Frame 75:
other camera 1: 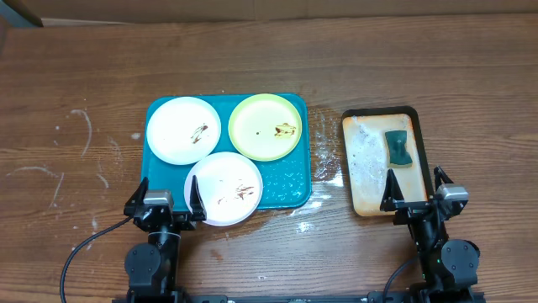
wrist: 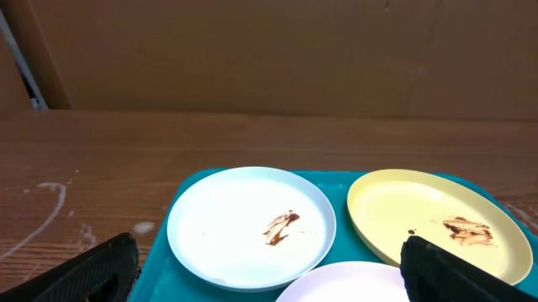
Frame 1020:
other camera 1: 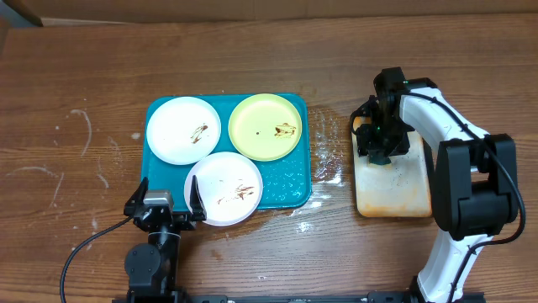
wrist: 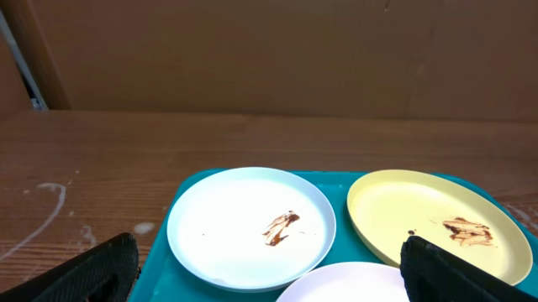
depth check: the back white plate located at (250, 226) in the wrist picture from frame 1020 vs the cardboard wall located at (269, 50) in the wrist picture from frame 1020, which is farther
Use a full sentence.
Between the back white plate located at (250, 226) in the wrist picture from frame 1020 and the cardboard wall located at (269, 50) in the wrist picture from frame 1020, the more distant from the lens is the cardboard wall.
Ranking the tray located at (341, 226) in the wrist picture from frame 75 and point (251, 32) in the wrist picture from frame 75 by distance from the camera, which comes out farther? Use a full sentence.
Comparing point (251, 32) in the wrist picture from frame 75 and the tray located at (341, 226) in the wrist picture from frame 75, the more distant object is point (251, 32) in the wrist picture from frame 75.
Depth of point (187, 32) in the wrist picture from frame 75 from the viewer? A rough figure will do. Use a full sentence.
From the lens, point (187, 32) in the wrist picture from frame 75 is about 0.55 m away.
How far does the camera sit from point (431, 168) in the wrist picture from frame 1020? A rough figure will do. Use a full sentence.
From where the picture was taken, point (431, 168) in the wrist picture from frame 1020 is about 0.45 m away.
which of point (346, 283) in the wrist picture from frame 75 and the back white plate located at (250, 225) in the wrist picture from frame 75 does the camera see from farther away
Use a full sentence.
Between point (346, 283) in the wrist picture from frame 75 and the back white plate located at (250, 225) in the wrist picture from frame 75, the more distant from the lens is the back white plate located at (250, 225) in the wrist picture from frame 75.
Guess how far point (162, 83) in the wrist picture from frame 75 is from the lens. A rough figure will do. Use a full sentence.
By my estimate, point (162, 83) in the wrist picture from frame 75 is 0.61 m from the camera.
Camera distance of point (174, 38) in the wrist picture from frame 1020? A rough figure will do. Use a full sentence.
The estimated depth of point (174, 38) in the wrist picture from frame 1020 from the camera is 0.56 m.
